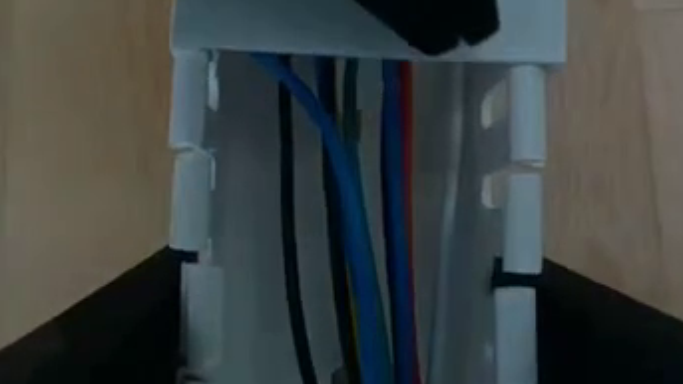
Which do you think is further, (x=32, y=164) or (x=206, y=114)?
(x=32, y=164)

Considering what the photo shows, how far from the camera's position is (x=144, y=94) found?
0.447ft

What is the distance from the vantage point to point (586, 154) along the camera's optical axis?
0.14 meters

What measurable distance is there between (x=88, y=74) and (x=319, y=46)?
71 millimetres

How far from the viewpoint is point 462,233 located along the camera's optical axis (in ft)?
0.35

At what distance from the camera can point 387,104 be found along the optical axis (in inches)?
4.02

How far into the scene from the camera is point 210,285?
0.09 meters

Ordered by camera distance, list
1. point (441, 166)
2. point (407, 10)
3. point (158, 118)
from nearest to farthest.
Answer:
1. point (407, 10)
2. point (441, 166)
3. point (158, 118)

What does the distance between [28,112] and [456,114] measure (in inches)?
3.52

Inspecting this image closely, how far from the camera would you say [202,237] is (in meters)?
0.09

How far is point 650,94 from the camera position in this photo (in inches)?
5.56

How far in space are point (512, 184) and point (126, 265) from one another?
0.266 feet

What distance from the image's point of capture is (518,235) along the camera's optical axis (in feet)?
0.30

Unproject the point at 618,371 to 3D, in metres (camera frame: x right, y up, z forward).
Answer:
(0.030, -0.020, 0.074)

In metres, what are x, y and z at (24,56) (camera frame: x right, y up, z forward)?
(-0.070, 0.030, 0.134)

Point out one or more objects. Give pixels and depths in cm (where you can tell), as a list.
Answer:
- cables (335, 229)
- channel (192, 190): 8.9 cm

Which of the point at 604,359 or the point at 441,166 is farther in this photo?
the point at 441,166
